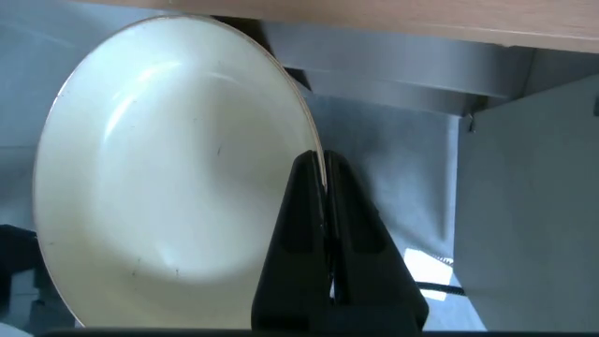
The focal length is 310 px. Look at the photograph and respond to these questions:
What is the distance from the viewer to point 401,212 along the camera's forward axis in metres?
0.963

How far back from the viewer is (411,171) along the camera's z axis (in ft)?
3.042

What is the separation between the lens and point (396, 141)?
0.922m

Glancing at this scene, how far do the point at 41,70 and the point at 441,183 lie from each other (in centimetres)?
101.4

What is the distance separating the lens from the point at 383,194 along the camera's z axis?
38.07 inches

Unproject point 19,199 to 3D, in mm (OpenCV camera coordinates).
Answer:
(-561, 67, 608)

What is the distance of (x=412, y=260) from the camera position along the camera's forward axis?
38.61 inches

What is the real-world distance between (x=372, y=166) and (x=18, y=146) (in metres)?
0.865

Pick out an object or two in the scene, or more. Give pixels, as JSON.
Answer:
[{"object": "cream plate", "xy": [168, 168]}]

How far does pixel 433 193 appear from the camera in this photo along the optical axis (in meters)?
0.921

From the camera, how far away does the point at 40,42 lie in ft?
1.895

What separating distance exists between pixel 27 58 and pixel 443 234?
1106 millimetres

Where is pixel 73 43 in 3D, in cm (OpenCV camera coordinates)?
(-46.8, -25.8, 63.1)

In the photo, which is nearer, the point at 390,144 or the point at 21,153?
the point at 21,153

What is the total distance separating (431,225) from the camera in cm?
94.1

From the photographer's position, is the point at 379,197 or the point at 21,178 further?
the point at 379,197

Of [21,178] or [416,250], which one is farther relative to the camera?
[416,250]

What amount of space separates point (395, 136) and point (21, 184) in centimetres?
91.5
